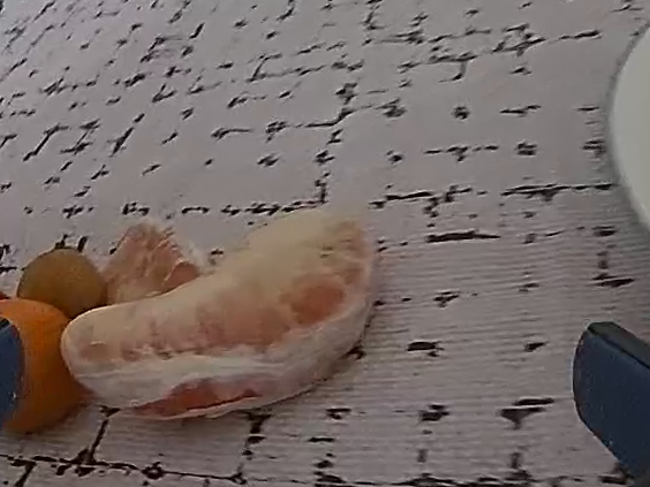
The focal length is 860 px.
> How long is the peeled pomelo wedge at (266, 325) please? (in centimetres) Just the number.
7.8
